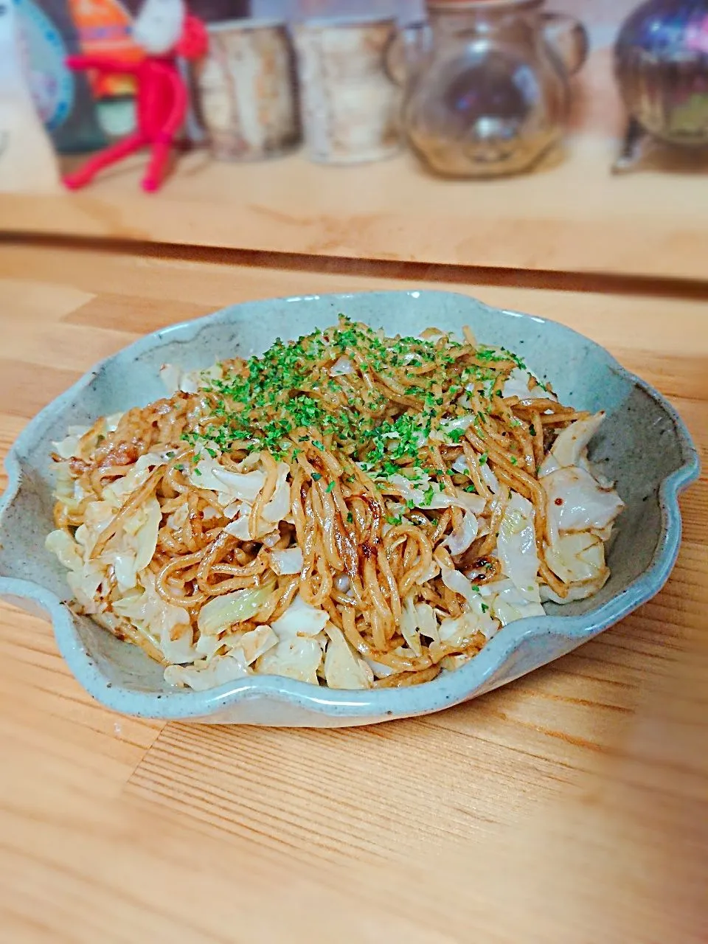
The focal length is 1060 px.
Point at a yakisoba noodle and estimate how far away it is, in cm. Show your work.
Position in the image: (330, 509)
Endpoints: (47, 543), (604, 481)
Span in pixels = sqrt((604 - 47)^2 + (543 - 481)^2) = 560 px
Physical span: about 19.6 cm
Depth = focal length * physical span / span in pixels = 1060 * 19.6 / 560 = 37.1 cm
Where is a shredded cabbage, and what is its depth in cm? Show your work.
Position in the image: (232, 609)
Endpoints: (198, 625), (272, 590)
Span in pixels = sqrt((272 - 198)^2 + (625 - 590)^2) = 82 px
Physical span: about 2.8 cm
Depth = focal length * physical span / span in pixels = 1060 * 2.8 / 82 = 36.2 cm
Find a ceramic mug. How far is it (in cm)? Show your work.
Position in the image: (347, 88)
Endpoints: (340, 19), (355, 162)
Span in pixels = sqrt((355 - 340)^2 + (162 - 19)^2) = 144 px
Physical span: about 8.0 cm
Depth = focal length * physical span / span in pixels = 1060 * 8.0 / 144 = 58.9 cm
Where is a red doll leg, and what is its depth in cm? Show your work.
Position in the image: (105, 159)
Endpoints: (66, 185), (144, 135)
Span in pixels = sqrt((144 - 66)^2 + (185 - 135)^2) = 93 px
Physical span: about 5.8 cm
Depth = focal length * physical span / span in pixels = 1060 * 5.8 / 93 = 66.1 cm
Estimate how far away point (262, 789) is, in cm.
34.1
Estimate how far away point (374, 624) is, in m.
0.353
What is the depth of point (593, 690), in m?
0.356
